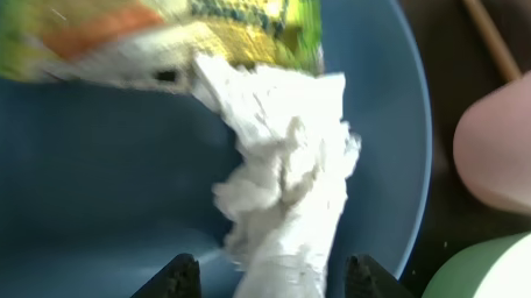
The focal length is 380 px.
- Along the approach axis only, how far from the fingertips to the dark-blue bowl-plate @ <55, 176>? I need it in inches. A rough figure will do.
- Around 2 in to go.
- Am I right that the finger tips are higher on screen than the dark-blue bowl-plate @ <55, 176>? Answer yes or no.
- No.
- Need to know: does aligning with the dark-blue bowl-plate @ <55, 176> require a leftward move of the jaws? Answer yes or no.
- yes
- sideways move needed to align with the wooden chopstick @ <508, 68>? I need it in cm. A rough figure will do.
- Roughly 13 cm right for the wooden chopstick @ <508, 68>.
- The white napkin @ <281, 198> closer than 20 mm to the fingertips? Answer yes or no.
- no
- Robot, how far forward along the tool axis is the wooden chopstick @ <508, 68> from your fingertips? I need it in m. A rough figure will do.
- I'd say 0.13 m.
